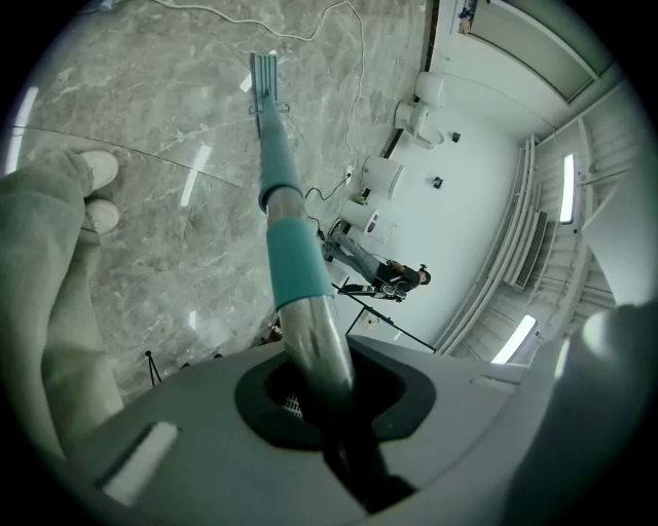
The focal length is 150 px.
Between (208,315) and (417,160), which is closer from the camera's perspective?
(208,315)

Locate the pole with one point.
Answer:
(299, 268)

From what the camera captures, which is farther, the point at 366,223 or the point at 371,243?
the point at 371,243

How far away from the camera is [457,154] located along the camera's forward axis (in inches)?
77.27

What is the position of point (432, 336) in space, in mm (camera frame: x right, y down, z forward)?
(1936, 1387, 2430)

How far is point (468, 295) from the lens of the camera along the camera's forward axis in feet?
7.063

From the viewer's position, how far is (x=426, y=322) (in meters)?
2.454

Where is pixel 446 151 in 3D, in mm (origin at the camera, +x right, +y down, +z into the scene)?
(2108, -1995, 2019)

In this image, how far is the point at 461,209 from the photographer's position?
2.094m

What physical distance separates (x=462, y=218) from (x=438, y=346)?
231.1cm

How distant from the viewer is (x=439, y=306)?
2362mm

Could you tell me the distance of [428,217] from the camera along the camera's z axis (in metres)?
2.300

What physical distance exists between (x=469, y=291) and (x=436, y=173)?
2.153 meters

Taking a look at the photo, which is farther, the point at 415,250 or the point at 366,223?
the point at 415,250

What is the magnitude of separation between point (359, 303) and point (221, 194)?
1.368 metres

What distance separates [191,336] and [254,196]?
90.3cm

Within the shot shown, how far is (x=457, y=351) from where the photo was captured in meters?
1.955

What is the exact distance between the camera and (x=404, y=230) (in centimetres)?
244.5
